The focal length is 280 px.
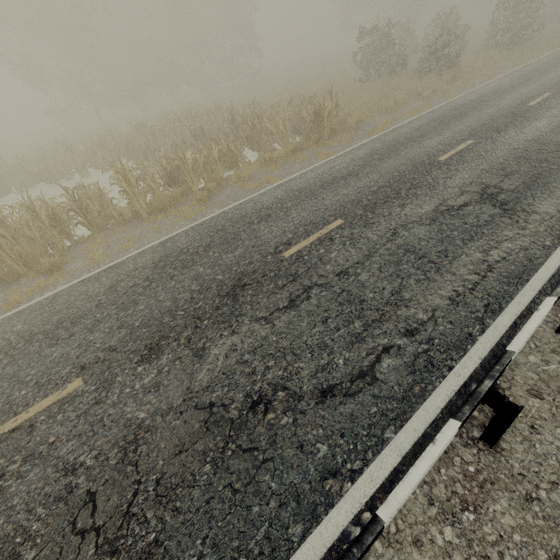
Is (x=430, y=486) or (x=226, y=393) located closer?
(x=430, y=486)

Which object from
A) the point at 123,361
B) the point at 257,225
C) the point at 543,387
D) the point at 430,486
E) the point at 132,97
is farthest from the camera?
the point at 132,97

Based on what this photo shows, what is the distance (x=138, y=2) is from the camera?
29.7 meters

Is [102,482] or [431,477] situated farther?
[102,482]

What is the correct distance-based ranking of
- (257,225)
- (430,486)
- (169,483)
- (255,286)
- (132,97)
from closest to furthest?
(430,486)
(169,483)
(255,286)
(257,225)
(132,97)

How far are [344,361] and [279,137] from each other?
12.4m

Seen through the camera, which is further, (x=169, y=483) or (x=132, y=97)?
(x=132, y=97)

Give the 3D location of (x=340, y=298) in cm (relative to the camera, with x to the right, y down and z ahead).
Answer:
(102, 32, 469)

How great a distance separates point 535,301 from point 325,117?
36.2 ft

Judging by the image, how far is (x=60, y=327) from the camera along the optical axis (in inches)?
217

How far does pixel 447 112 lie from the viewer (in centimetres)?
1173

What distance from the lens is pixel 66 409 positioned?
4008mm

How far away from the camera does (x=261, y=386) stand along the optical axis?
148 inches

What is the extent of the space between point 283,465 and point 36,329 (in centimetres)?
569

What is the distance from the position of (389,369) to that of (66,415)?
451 cm

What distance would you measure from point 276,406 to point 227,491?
992 millimetres

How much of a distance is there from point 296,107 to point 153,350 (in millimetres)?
14448

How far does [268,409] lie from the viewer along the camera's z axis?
352cm

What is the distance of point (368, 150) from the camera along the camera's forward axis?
9.98m

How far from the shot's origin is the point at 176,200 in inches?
404

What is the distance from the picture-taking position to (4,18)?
21.2 meters

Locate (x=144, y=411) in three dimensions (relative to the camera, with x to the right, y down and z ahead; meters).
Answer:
(-1.82, 1.77, 3.76)

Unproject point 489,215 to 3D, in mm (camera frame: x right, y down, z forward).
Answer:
(4283, -1314, 5723)
